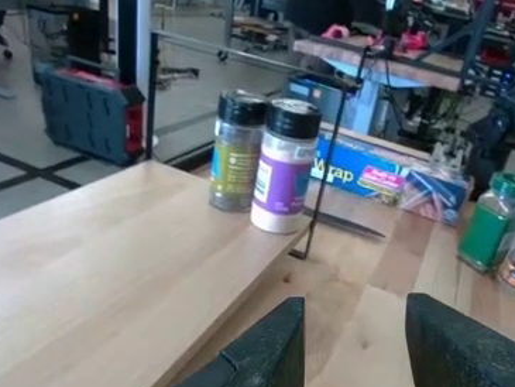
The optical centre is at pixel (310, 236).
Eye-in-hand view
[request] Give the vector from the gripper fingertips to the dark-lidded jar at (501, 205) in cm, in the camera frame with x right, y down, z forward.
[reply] (19.1, -5.1, 36.8)
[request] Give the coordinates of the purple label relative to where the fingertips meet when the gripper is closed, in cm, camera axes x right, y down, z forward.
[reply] (-3.3, -6.9, 28.0)
